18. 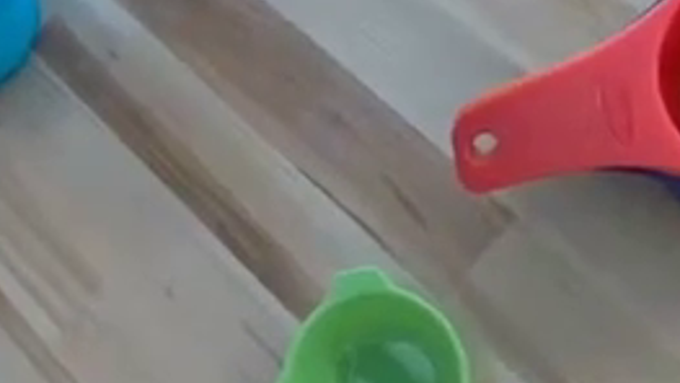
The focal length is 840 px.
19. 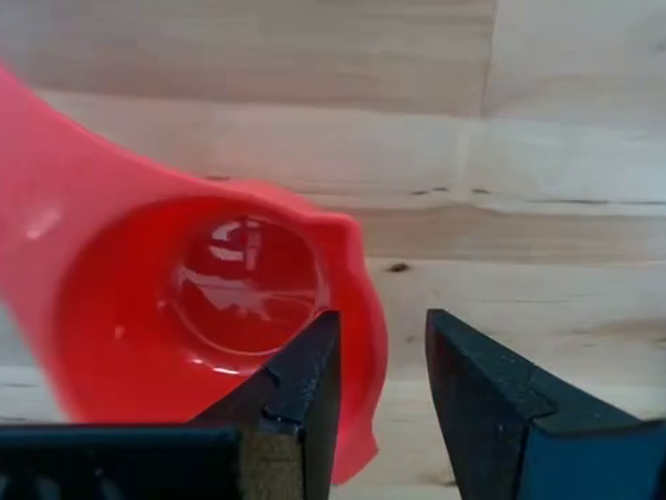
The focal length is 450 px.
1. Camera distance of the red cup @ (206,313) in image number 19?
0.14 m or so.
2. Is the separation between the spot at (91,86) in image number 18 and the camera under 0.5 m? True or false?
true
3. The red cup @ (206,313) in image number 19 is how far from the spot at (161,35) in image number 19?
Best guess: 0.08 m.
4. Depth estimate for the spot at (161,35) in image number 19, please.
The spot at (161,35) in image number 19 sits about 0.12 m away.
